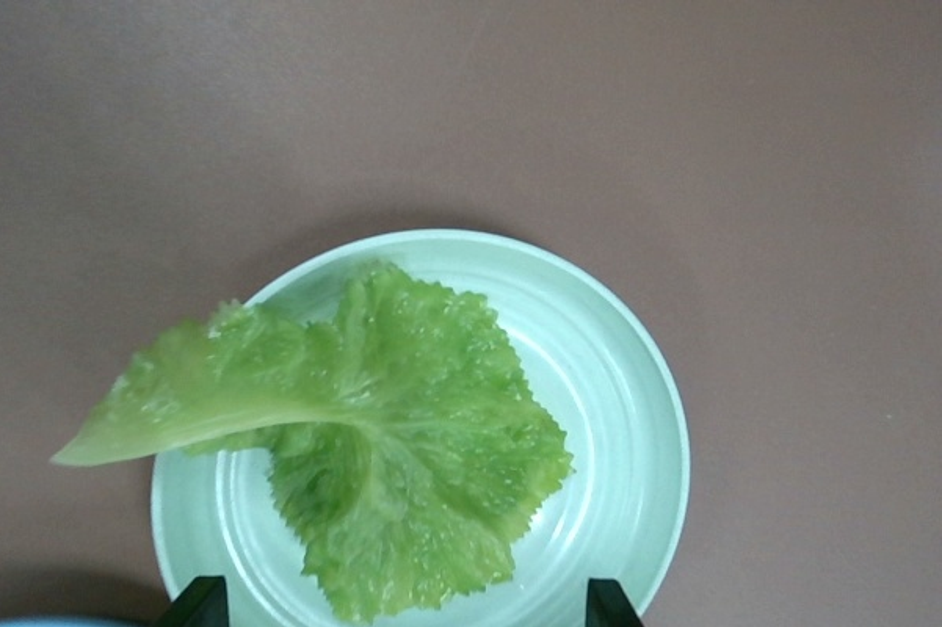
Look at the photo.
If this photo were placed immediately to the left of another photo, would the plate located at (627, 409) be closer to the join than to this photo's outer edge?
yes

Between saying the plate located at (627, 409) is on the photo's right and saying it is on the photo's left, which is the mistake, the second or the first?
the second

